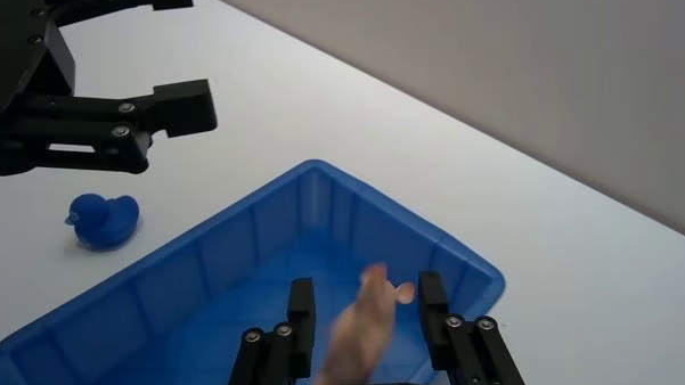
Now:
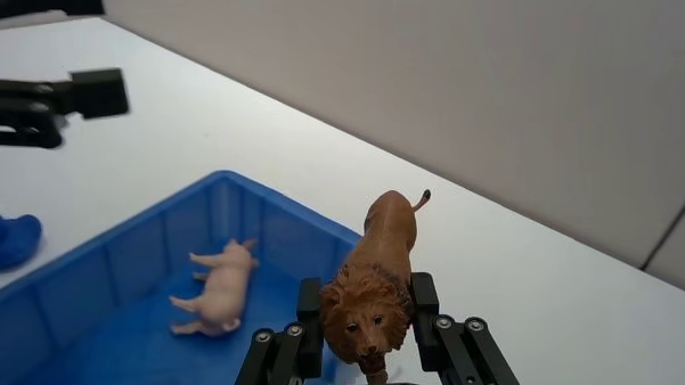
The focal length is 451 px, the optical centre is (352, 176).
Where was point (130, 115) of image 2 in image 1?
[223, 91]
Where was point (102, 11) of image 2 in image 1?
[190, 2]
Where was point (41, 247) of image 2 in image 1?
[138, 228]
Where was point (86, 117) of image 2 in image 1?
[170, 136]
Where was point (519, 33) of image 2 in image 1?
[666, 0]
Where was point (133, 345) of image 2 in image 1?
[223, 339]
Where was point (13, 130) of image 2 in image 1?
[93, 150]
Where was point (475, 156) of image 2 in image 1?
[593, 145]
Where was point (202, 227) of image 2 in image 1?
[291, 218]
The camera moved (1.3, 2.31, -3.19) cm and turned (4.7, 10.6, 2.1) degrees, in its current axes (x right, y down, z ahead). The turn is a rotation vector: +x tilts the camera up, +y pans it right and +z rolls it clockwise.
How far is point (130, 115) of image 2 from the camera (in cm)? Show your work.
In image 1: (223, 91)
Lens distortion: small
With the camera's turn undone = (223, 91) rotated by (-4.7, -10.6, -2.1) degrees = (126, 131)
Disparity in y = 131 - 115 = 16 px
Pixels from centre = 131 - 176 = -45 px
Depth = (focal length * move down - pixels from centre * move ahead) / disparity = (451 * 2.31 - (-45) * (-3.19)) / 16 = (1041.81 - 143.55) / 16 = 898.26 / 16 = 56.1 cm
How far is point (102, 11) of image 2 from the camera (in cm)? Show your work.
In image 1: (190, 2)
Lens distortion: small
With the camera's turn undone = (190, 2) rotated by (-4.7, -10.6, -2.1) degrees = (88, 38)
Disparity in y = 38 - 11 = 27 px
Pixels from centre = 38 - 176 = -138 px
Depth = (focal length * move down - pixels from centre * move ahead) / disparity = (451 * 2.31 - (-138) * (-3.19)) / 27 = (1041.81 - 440.22) / 27 = 601.59 / 27 = 22.3 cm
